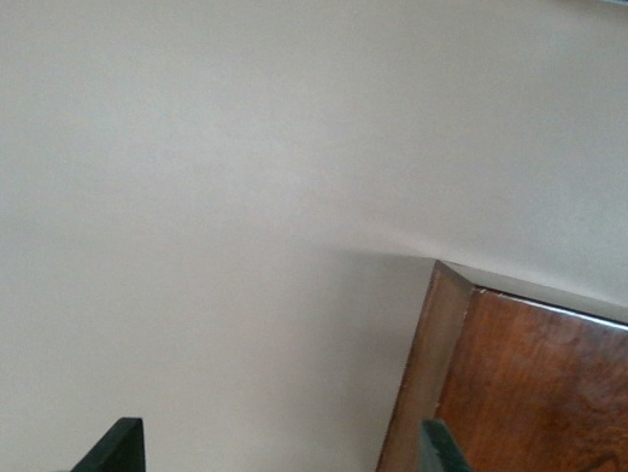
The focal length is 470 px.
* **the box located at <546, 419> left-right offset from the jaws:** Right 219 millimetres
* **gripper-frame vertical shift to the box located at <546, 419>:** Down 94 millimetres
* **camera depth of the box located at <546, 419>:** 410 millimetres
